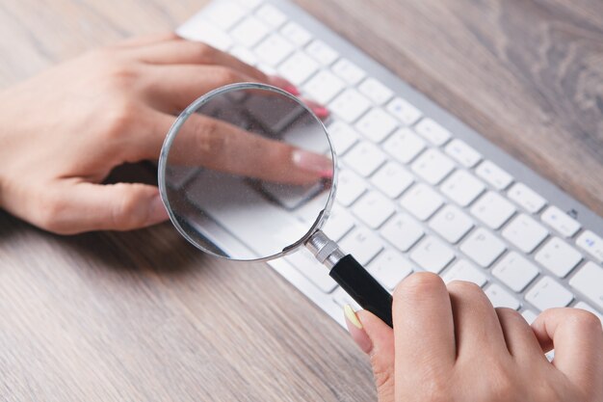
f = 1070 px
Input: what's the real distance the magnifying glass located at column 259, row 183 to the metal rim of magnifier located at column 192, row 111
(in centimeters)
Output: 4.1
Input: i need the depth for the point at column 239, row 311
(in centimeters)
Output: 46.1
Input: What distance is the metal rim of magnifier from the camera at? (in centimeters)
Output: 43.8
Input: Measure how far the point at column 239, row 311 and the point at column 594, row 179 are from each other. (in centimeters)
Output: 17.1
Input: which is deeper the magnifying glass or the point at column 149, row 20
Output: point at column 149, row 20
Input: I'd like the distance from the camera to the point at column 594, row 179. (in centimeters)
Output: 48.2
Input: What's the depth of the point at column 177, row 206 in this frame? (in centimeters)
Output: 43.6
